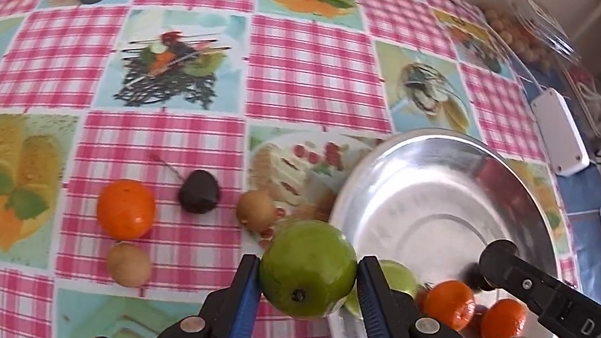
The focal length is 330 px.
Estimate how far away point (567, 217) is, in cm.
30.7
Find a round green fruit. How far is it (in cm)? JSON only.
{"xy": [308, 284], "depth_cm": 10.2}
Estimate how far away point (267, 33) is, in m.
0.28
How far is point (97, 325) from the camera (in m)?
0.15
